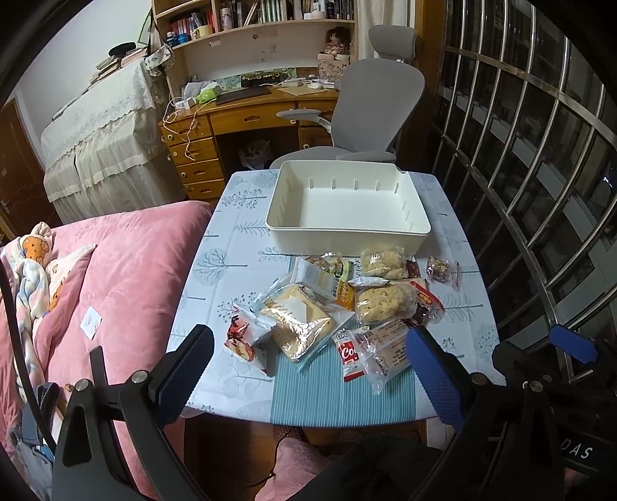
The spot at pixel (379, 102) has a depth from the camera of 76.7 centimetres.
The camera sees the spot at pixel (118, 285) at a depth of 61.9 centimetres.
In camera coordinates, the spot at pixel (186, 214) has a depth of 78.4 centimetres.
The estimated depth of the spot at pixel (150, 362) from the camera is 49.5 centimetres.
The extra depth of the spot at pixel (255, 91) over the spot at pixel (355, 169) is 55.0 centimetres.
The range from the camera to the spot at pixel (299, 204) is 58.9 centimetres.
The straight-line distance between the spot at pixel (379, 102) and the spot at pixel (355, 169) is 47.8 centimetres.
